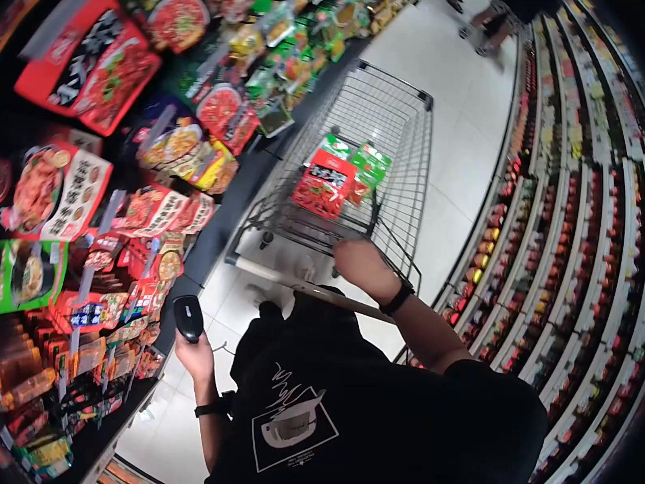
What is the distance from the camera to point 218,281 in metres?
1.38

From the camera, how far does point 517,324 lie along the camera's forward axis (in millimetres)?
946

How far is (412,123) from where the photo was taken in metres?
0.97

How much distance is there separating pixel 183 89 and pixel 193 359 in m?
0.62

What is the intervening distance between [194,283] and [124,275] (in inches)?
27.01

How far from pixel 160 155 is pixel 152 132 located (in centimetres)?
18.2

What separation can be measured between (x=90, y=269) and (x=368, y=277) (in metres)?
0.60

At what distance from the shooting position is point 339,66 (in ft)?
4.08

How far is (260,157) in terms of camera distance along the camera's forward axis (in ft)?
4.42

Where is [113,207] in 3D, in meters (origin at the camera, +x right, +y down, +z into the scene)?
(-0.413, -0.071, 0.358)

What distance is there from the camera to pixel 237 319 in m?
1.45

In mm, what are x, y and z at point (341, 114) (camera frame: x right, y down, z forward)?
(97, -599, 1060)

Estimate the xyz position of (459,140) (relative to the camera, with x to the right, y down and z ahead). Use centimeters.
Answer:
(115.1, -83.2, 170.4)

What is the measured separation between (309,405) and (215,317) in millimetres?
1373

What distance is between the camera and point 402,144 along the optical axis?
1.03 metres

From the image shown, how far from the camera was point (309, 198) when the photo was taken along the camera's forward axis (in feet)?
3.43

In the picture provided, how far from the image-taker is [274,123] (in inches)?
43.14
